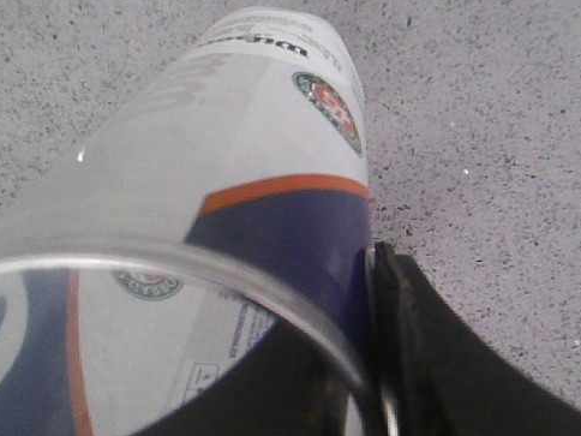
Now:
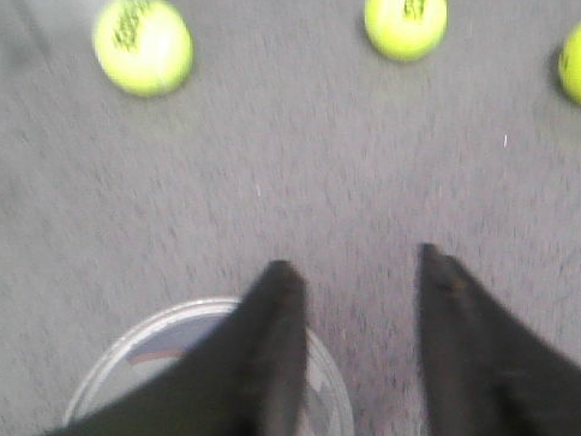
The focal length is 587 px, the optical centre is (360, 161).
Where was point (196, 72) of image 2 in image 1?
out of view
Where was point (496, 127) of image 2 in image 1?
out of view
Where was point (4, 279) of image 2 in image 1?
out of view
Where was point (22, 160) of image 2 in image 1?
out of view
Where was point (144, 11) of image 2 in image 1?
out of view
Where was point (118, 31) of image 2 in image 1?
out of view
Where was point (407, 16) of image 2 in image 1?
out of view
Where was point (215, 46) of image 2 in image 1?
out of view
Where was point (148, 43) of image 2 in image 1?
out of view
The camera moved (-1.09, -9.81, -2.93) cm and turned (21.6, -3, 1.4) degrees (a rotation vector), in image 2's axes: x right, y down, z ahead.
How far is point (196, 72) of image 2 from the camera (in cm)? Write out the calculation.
Match in image 1: out of view, so can't triangulate
Estimated depth ~ 48.2 cm
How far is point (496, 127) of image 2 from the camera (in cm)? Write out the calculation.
Match in image 1: out of view, so can't triangulate
Estimated depth ~ 47.6 cm
